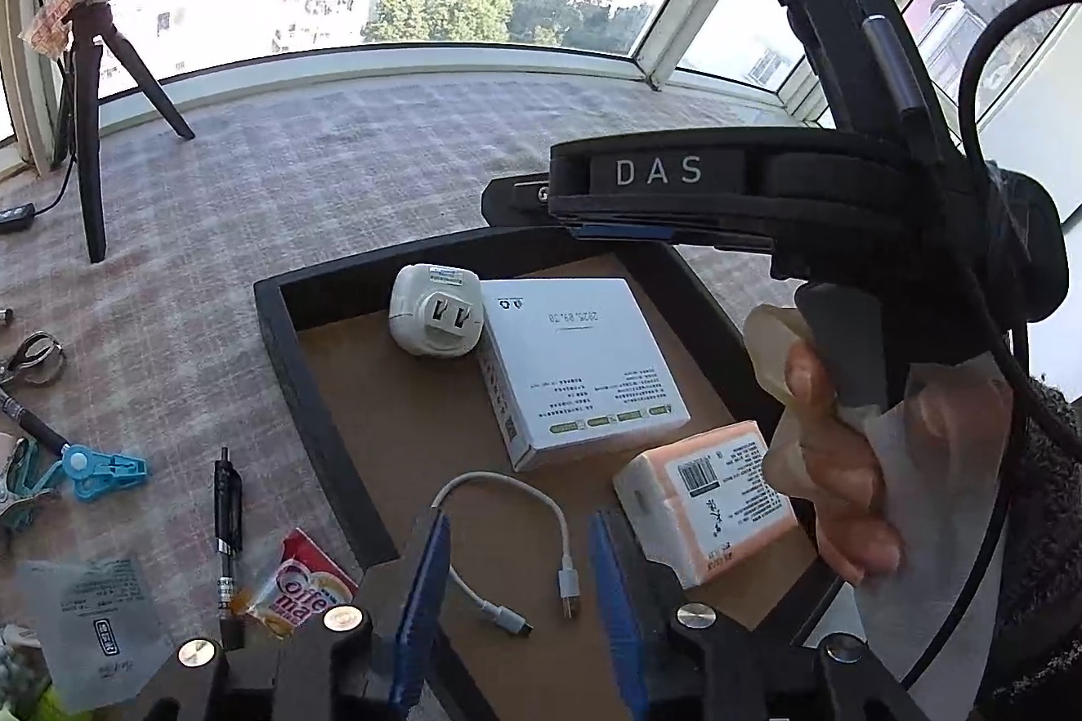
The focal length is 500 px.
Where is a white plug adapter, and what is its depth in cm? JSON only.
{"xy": [437, 318], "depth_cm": 27.7}
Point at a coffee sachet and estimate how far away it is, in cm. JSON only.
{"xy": [301, 579], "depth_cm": 22.7}
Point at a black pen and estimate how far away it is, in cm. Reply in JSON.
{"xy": [227, 514], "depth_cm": 22.3}
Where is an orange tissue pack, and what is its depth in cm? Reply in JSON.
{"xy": [709, 498], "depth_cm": 28.3}
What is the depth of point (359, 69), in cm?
46.0
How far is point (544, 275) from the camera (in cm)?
39.7
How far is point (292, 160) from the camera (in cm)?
37.2
